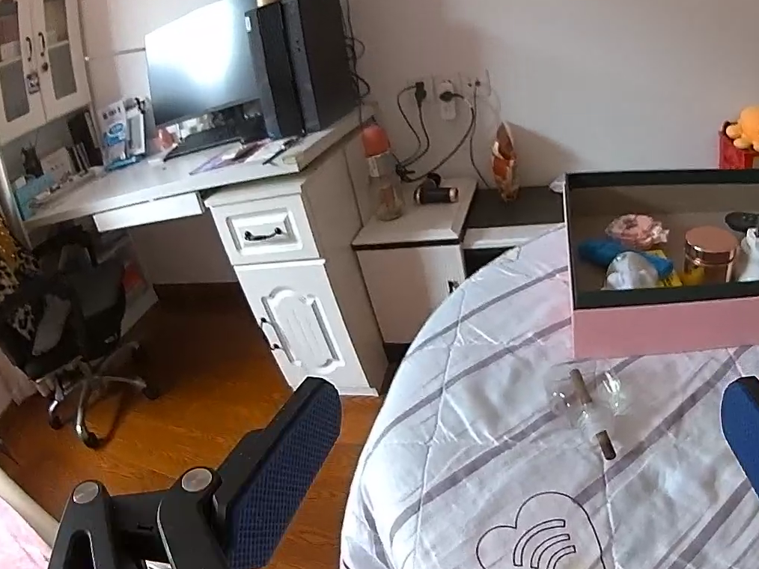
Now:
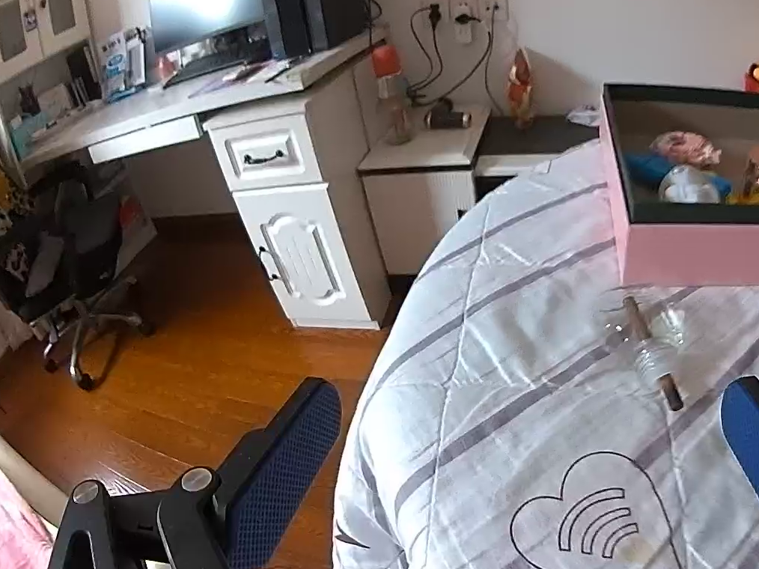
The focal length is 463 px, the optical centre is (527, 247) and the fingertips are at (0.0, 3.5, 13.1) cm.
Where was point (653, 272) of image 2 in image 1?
[600, 347]
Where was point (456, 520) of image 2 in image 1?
[436, 544]
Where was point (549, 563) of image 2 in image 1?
out of view
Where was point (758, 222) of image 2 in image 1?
[690, 300]
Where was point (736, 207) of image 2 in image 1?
[670, 288]
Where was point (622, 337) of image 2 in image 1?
[566, 403]
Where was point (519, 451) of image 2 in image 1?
[484, 493]
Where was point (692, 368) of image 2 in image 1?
[626, 426]
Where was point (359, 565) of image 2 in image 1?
out of view
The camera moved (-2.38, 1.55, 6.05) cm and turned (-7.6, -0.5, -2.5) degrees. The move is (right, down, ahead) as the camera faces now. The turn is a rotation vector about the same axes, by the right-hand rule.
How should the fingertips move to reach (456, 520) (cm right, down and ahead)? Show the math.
In image 1: (436, 544)
Lens distortion: too large to triangulate
Estimated depth ≈ 16.3 cm
Right of the camera ≈ -2.9 cm
Down from the camera ≈ 11.1 cm
From the fingertips = (right, down, depth) − fingertips = (-2.9, 11.1, 16.3) − (0.0, 3.5, 13.1) = (-2.9, 7.6, 3.2) cm
Between the fingers? no
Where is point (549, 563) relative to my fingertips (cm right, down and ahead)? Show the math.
In image 1: out of view, so can't triangulate
Estimated depth ≈ 14.6 cm
Right of the camera ≈ 0.8 cm
Down from the camera ≈ 12.0 cm
From the fingertips = (right, down, depth) − fingertips = (0.8, 12.0, 14.6) − (0.0, 3.5, 13.1) = (0.8, 8.5, 1.5) cm
Between the fingers? no
